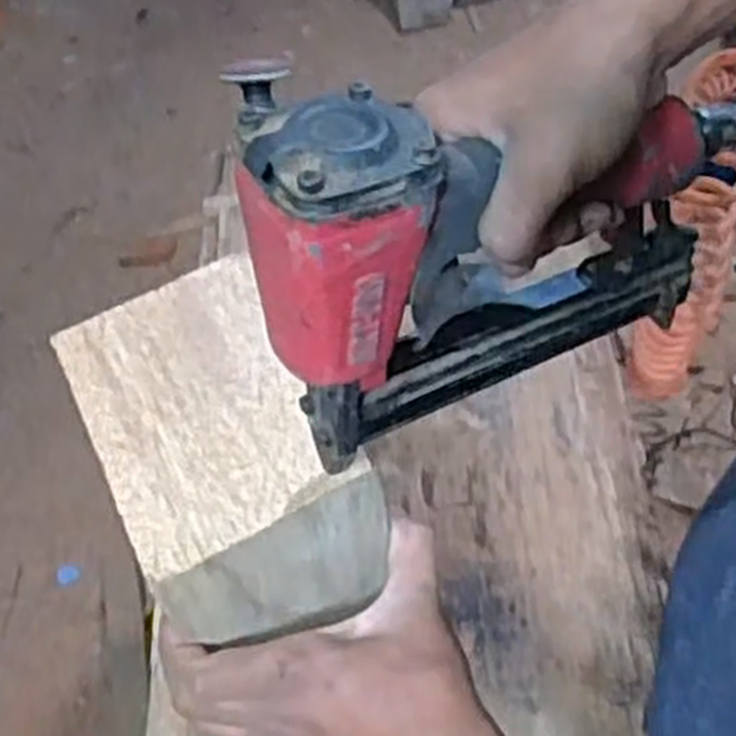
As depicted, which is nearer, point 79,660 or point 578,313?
point 578,313

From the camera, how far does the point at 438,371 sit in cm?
46.1

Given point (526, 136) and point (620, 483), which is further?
point (620, 483)

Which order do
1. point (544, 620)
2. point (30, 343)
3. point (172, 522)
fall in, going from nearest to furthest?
1. point (172, 522)
2. point (544, 620)
3. point (30, 343)

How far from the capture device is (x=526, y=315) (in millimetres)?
481

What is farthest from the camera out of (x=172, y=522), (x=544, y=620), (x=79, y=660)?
(x=79, y=660)

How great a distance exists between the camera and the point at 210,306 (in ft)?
1.771

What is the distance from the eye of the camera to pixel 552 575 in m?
0.866

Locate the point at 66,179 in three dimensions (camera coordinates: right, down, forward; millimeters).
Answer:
(-699, -447, 2511)

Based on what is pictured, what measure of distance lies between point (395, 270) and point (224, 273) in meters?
0.193

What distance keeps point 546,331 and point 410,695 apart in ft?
0.563

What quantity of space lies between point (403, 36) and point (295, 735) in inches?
98.37

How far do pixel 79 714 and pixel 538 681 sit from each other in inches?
42.55

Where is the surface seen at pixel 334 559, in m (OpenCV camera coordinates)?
(-0.014, 0.089, 0.523)

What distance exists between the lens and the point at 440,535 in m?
0.895

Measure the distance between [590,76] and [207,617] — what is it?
300 mm

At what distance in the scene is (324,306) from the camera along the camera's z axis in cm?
37.0

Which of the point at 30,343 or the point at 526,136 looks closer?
the point at 526,136

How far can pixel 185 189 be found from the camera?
7.761ft

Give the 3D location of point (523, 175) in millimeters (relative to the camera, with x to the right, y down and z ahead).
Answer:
(57, -71, 377)

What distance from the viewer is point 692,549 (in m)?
0.461

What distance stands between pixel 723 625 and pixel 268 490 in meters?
0.198

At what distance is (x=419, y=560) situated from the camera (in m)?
0.531
